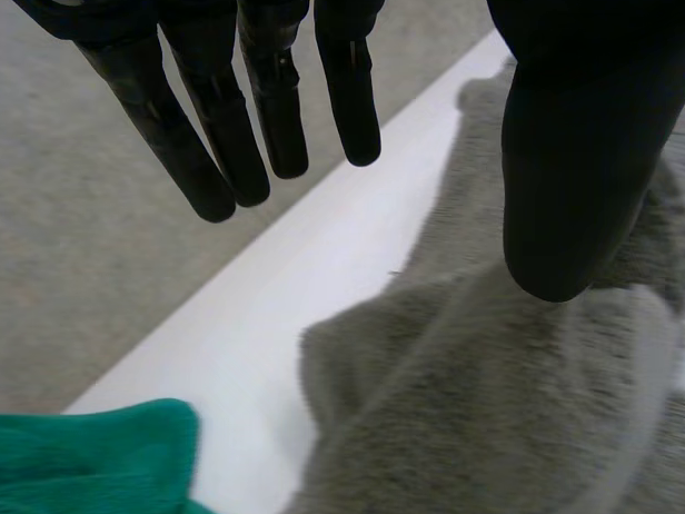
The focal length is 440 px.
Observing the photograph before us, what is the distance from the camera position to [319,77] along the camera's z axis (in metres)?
0.686

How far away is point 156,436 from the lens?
1.158 feet

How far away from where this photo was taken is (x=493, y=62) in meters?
0.744

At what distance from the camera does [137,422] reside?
0.359 meters

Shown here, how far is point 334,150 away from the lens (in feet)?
2.397
